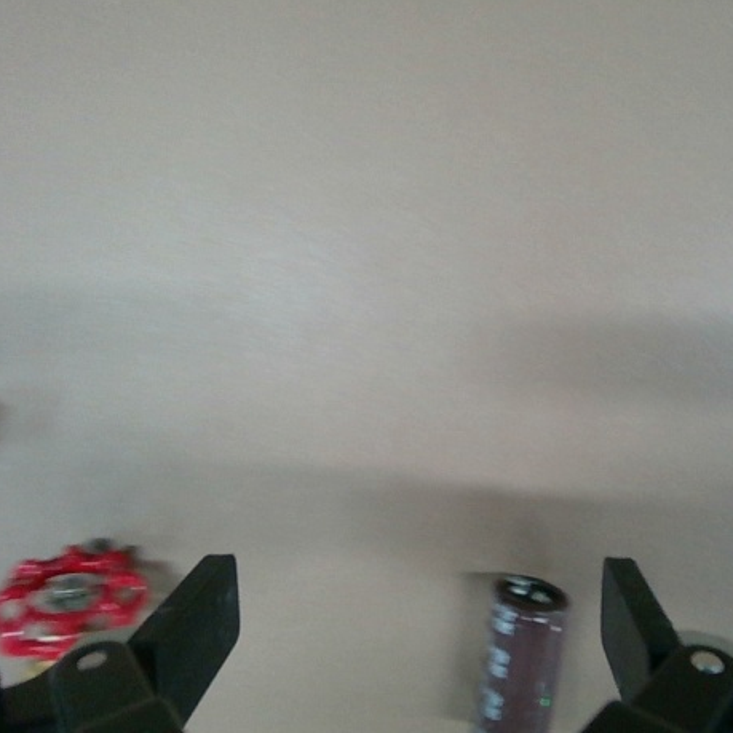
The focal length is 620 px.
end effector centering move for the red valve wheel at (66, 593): left by 5.4 inches, down by 1.3 inches
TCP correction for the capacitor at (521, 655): right by 1.3 inches, down by 2.2 inches
